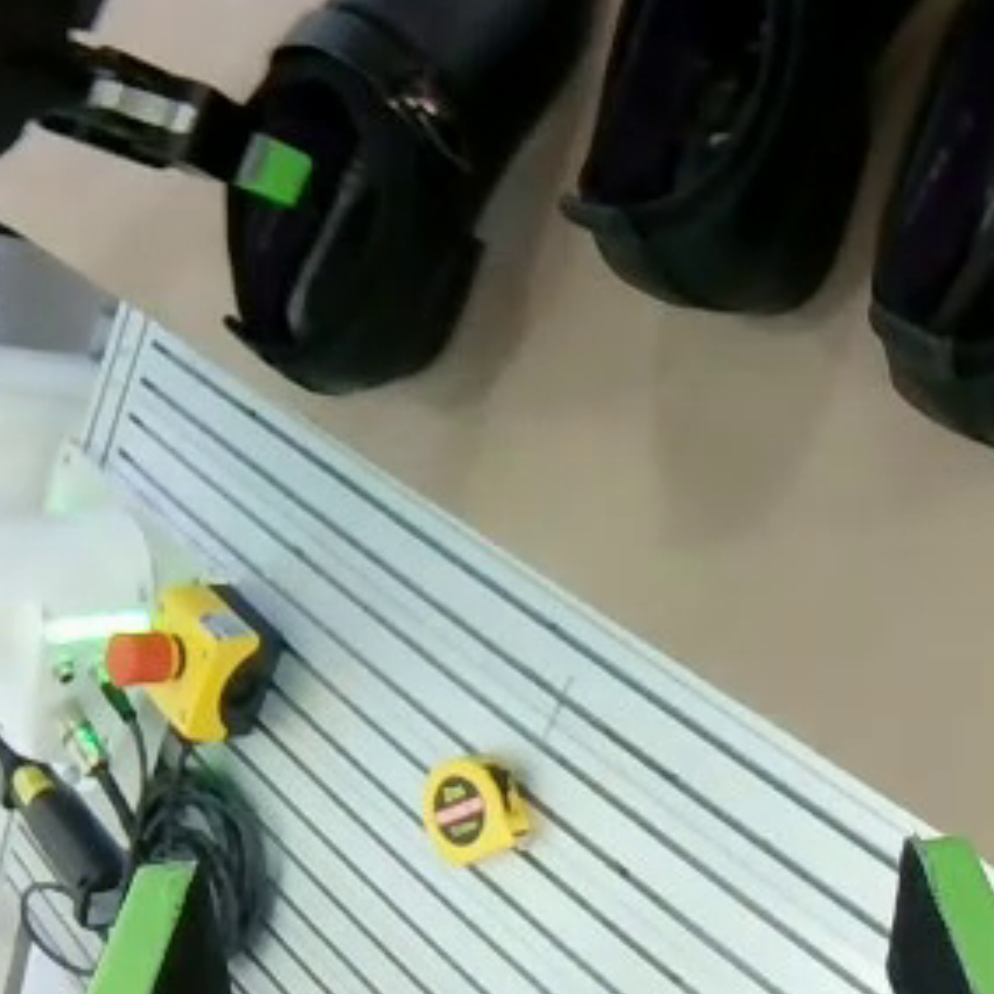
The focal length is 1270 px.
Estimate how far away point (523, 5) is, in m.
0.466
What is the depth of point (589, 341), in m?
0.496
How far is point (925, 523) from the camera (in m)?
0.405
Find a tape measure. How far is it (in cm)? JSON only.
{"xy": [477, 813], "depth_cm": 67.9}
